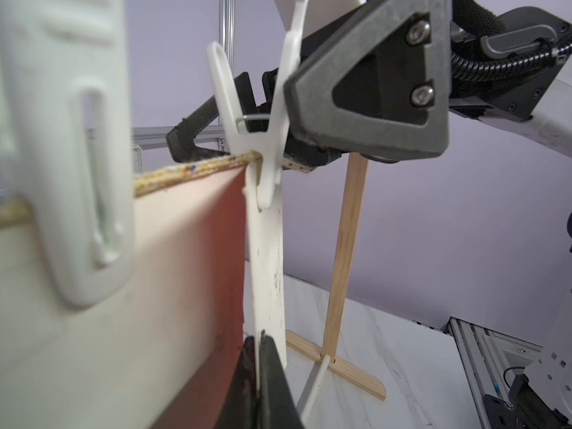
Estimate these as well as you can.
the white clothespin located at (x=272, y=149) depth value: 9.1 cm
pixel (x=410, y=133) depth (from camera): 10.2 cm
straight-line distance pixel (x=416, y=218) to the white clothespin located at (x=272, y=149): 67.0 cm
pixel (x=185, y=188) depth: 6.9 cm
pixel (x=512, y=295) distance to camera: 65.4 cm
